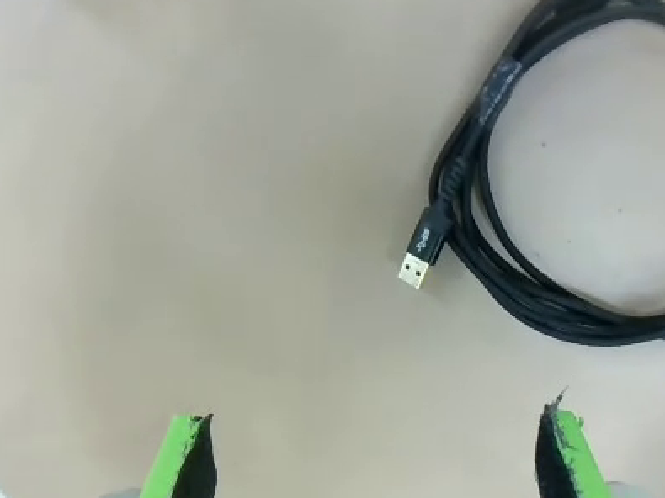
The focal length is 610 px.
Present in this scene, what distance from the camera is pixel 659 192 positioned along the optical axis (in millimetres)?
249

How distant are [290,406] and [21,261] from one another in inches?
6.78

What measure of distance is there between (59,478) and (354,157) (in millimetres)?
268

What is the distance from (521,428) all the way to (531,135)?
0.141 meters

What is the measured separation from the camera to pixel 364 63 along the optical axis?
26.5 centimetres

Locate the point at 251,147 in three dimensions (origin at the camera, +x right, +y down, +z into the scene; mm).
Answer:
(-38, -47, 281)

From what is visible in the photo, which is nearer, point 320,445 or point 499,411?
point 499,411

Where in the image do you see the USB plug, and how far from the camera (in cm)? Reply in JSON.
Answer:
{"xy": [418, 270], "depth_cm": 25.6}

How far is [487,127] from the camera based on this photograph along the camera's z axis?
9.67 inches

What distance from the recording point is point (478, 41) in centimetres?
25.4

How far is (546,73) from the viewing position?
250 mm

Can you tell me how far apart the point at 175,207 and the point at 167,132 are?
0.037 meters

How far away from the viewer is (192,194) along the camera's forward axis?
290 mm

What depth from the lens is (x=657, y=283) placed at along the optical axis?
256 mm

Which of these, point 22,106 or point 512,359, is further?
point 22,106

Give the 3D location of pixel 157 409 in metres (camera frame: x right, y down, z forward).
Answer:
(-0.096, 0.087, 0.315)

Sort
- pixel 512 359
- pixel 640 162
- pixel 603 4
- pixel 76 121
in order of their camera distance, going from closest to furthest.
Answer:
pixel 603 4, pixel 640 162, pixel 512 359, pixel 76 121

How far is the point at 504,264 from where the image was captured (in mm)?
260
